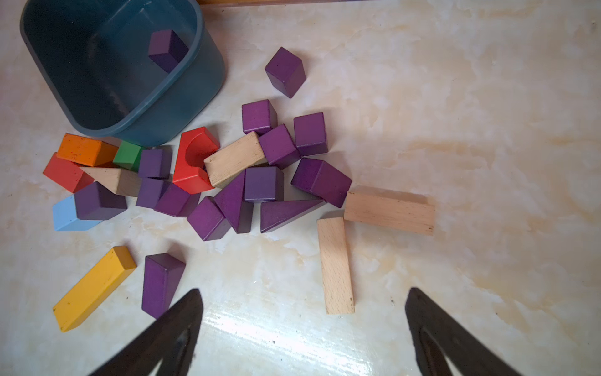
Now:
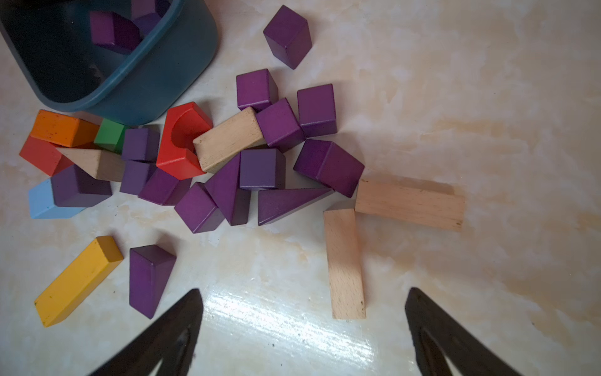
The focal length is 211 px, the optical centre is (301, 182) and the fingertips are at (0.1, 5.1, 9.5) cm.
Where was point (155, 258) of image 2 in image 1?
[168, 264]
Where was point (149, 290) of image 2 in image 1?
[161, 294]
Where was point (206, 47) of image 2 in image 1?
[215, 80]
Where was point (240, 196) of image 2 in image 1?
[245, 208]
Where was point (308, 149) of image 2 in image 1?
[303, 166]
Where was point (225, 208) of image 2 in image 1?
[231, 219]
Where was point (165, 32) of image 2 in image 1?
[183, 71]
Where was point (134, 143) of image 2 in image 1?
[150, 162]
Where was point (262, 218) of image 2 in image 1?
[264, 226]
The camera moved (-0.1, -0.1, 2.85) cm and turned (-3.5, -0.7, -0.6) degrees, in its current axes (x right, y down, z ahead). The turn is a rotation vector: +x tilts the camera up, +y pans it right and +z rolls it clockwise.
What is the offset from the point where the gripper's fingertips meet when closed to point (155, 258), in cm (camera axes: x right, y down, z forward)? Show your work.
Match in image 1: (168, 264)
Lens distortion: small
Without the rotation = (168, 264) rotated by (3.5, 0.7, 0.6) degrees = (174, 248)
Shift in x = 174 - 155 = 19 px
Pixels from centre = 174 - 301 = -127 px
Depth = (focal length · move right - pixels from centre · move ahead) / shift = (211 · (-0.1) - (-127) · 2.85) / 19 = (-21.1 - (-361.95)) / 19 = 340.85 / 19 = 17.9 cm
Right of the camera ≈ -12.5 cm
Down from the camera ≈ 6.0 cm
From the fingertips = (right, down, depth) - fingertips = (-12.5, 6.0, 17.9) - (0.1, 5.1, 9.5) = (-12.6, 0.9, 8.4) cm
Between the fingers? no
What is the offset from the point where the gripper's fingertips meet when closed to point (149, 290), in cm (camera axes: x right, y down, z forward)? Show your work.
Match in image 1: (161, 294)
Lens distortion: small
Without the rotation = (161, 294) rotated by (3.5, 0.7, 0.6) degrees = (168, 276)
Shift in x = 168 - 149 = 19 px
Pixels from centre = 168 - 301 = -133 px
Depth = (focal length · move right - pixels from centre · move ahead) / shift = (211 · (-0.1) - (-133) · 2.85) / 19 = (-21.1 - (-379.05)) / 19 = 357.95 / 19 = 18.8 cm
Right of the camera ≈ -13.6 cm
Down from the camera ≈ 9.0 cm
From the fingertips = (right, down, depth) - fingertips = (-13.6, 9.0, 18.8) - (0.1, 5.1, 9.5) = (-13.7, 3.9, 9.3) cm
Between the fingers? no
